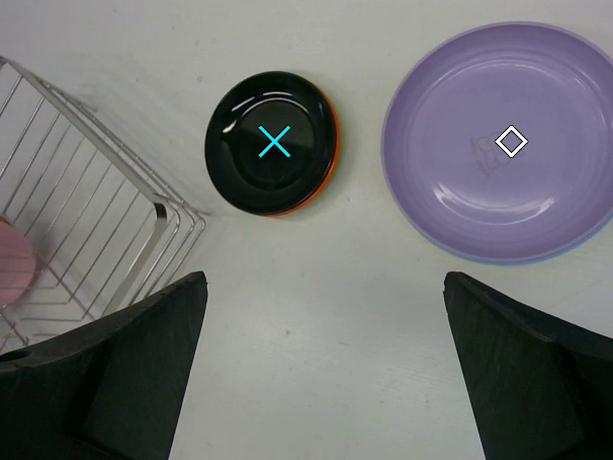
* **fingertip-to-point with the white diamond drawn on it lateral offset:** Right: 16.4 cm
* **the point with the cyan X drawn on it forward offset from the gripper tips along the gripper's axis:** 26.2 cm
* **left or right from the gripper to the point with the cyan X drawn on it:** Left
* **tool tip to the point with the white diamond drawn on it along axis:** 20.0 cm
